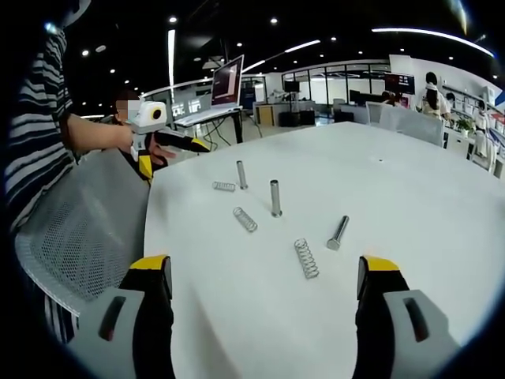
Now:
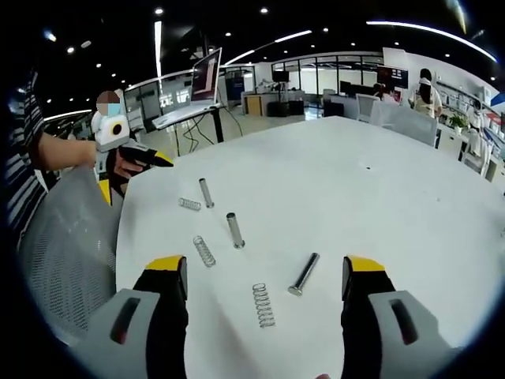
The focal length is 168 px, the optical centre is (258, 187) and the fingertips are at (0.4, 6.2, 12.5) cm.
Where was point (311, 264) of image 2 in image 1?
[344, 223]
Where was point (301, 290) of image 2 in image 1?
[339, 242]
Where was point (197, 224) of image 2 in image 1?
[233, 201]
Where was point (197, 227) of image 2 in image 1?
[234, 203]
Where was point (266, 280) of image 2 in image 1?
[305, 237]
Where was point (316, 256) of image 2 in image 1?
[346, 218]
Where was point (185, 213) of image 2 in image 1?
[219, 194]
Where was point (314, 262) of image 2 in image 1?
[345, 222]
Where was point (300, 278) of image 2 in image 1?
[336, 232]
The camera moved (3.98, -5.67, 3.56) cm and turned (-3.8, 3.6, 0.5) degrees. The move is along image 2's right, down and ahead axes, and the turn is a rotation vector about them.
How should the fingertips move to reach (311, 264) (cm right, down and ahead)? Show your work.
Match in image 1: (344, 223)
Lens distortion: too large to triangulate
Depth by eye: about 17.9 cm
Right of the camera: about 6.4 cm
Down from the camera: about 9.3 cm
From the fingertips = (right, down, depth) - fingertips = (6.4, 9.3, 17.9) - (0.4, 6.2, 12.5) = (6.0, 3.1, 5.4) cm
Between the fingers? no
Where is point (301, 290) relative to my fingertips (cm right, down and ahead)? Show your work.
Match in image 1: (339, 242)
Lens distortion: too large to triangulate
Depth by eye: about 15.2 cm
Right of the camera: about 4.6 cm
Down from the camera: about 11.3 cm
From the fingertips = (right, down, depth) - fingertips = (4.6, 11.3, 15.2) - (0.4, 6.2, 12.5) = (4.2, 5.1, 2.7) cm
Between the fingers? no
